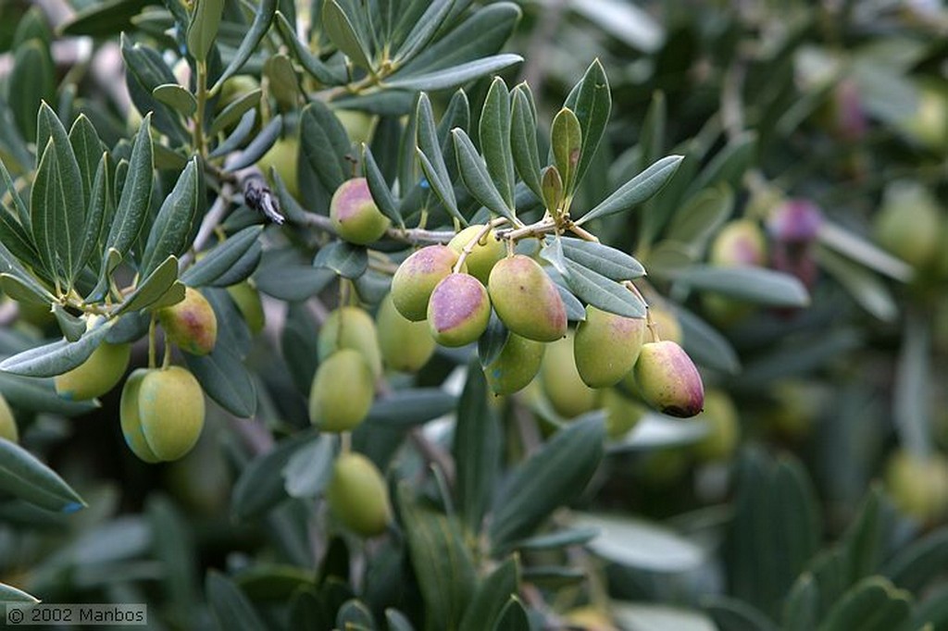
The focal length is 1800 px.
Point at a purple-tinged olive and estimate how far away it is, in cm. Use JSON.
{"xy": [458, 310], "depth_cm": 40.7}
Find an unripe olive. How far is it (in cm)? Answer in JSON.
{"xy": [166, 412], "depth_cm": 45.3}
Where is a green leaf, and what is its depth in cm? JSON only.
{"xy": [56, 200], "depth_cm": 43.5}
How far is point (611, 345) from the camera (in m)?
0.429
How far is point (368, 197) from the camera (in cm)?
46.0
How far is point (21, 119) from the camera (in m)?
0.550
